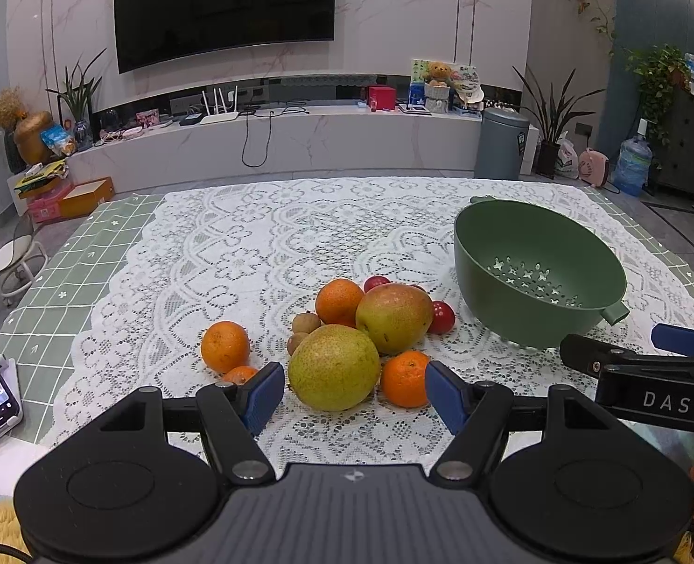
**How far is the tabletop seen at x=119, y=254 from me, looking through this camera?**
About 17.8 inches

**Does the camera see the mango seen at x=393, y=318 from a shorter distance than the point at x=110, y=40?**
Yes

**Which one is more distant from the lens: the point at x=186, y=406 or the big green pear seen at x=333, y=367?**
The big green pear seen at x=333, y=367

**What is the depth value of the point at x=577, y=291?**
About 14.1 inches

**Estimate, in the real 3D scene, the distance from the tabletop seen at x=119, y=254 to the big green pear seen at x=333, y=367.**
About 16.3 inches

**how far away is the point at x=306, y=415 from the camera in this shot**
About 10.4 inches

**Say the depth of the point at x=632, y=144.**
About 67.4 inches

